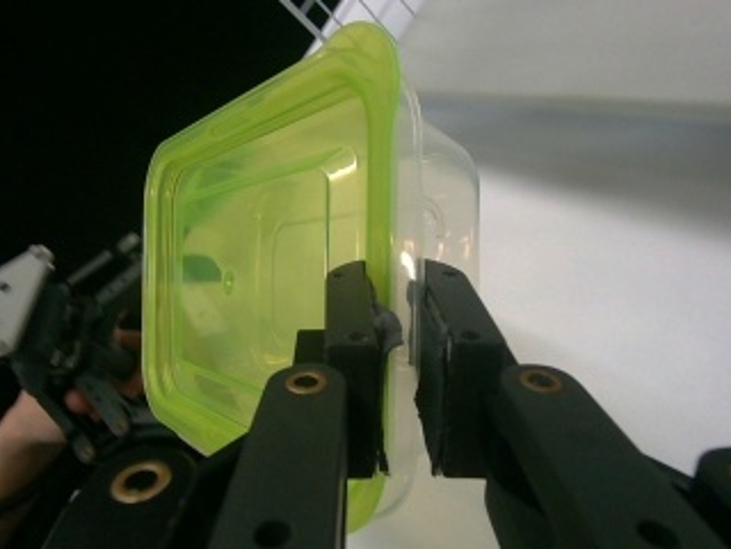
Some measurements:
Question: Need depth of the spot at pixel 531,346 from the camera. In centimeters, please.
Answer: 21.7 cm

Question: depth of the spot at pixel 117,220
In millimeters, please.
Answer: 1105 mm

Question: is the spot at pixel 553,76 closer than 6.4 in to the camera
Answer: no

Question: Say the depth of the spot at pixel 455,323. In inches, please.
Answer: 3.2 in

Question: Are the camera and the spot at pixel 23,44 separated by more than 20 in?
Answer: yes

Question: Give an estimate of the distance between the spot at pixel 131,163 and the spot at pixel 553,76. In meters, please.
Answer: 1.040 m

